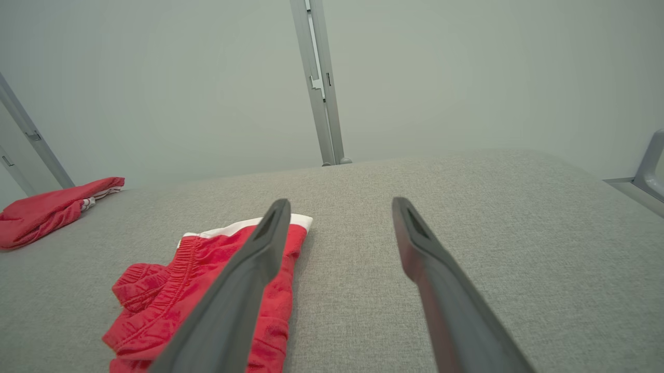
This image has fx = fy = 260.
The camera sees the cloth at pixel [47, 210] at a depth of 17.8 in.
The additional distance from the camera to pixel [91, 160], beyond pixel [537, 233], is 24.9 in.
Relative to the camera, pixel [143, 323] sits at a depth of 7.9 in.
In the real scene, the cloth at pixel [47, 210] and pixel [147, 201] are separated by 7.1 in, point to point.
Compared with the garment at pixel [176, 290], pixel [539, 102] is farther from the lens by 18.1 in.
